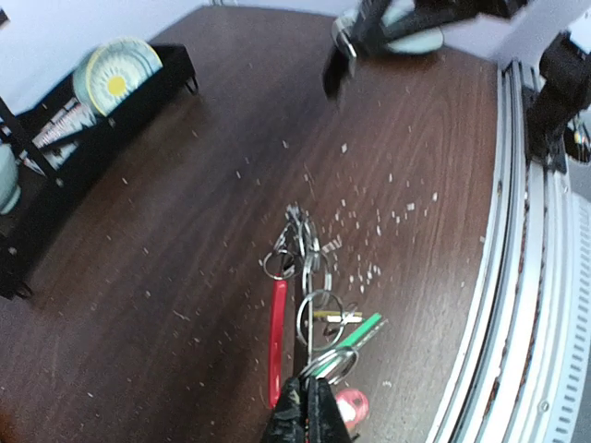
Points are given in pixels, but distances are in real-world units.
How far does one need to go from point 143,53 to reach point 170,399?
0.445m

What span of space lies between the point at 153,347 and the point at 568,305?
0.420m

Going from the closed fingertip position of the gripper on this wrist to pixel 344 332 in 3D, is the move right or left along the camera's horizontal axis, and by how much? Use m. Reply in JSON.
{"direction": "right", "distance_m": 0.033}

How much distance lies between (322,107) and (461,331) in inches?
12.26

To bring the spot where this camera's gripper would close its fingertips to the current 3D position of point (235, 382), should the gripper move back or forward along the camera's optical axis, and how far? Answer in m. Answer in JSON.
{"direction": "forward", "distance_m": 0.140}

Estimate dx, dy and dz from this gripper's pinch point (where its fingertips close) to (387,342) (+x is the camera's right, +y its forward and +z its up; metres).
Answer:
(0.069, 0.152, -0.043)

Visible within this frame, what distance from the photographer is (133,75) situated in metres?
0.385

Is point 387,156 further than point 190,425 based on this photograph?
Yes

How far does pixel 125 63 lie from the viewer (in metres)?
0.365

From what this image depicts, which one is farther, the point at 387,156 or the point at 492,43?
the point at 492,43

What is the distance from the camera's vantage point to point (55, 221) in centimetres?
28.4

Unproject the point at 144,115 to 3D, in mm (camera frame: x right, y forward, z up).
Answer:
(-211, 354, 151)

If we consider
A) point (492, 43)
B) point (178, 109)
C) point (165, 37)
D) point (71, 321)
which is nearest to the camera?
point (71, 321)

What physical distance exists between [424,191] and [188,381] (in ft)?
0.979

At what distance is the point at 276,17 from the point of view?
0.539m

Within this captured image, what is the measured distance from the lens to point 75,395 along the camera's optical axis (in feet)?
0.722

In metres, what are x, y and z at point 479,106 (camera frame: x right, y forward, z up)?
(0.262, 0.389, 0.186)

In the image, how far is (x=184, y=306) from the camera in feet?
0.873

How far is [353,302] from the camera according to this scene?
26.4 centimetres

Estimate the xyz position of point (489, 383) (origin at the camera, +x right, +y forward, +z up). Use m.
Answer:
(0.165, 0.220, -0.136)

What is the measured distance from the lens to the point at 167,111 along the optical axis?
0.401m

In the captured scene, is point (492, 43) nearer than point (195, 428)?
No

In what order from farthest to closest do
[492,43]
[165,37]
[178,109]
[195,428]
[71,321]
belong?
[165,37]
[492,43]
[178,109]
[71,321]
[195,428]

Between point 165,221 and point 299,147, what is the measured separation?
6.77 inches

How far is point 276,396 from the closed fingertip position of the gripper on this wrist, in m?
0.156

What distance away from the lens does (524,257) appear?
27.6 centimetres

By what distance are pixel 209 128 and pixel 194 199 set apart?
0.367 feet
